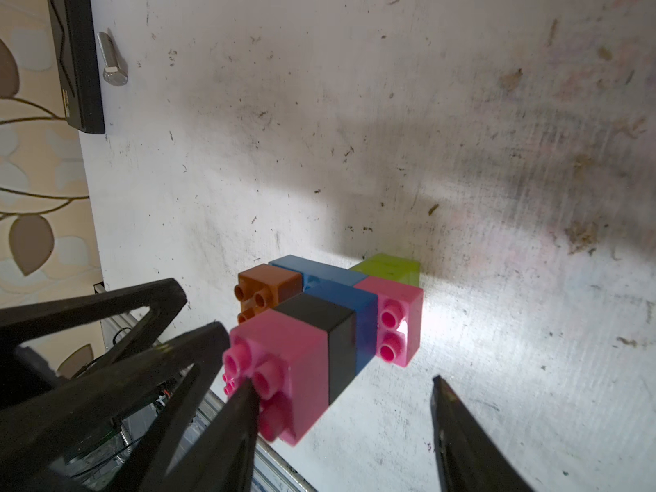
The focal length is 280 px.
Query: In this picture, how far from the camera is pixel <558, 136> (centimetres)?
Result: 11.9 cm.
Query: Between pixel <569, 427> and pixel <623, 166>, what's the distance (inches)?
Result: 5.0 in.
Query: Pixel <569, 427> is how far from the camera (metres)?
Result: 0.140 m.
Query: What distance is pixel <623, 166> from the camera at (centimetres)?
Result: 10.8 cm.
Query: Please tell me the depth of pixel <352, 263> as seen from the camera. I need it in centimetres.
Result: 20.2 cm.
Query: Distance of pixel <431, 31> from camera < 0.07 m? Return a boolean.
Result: False
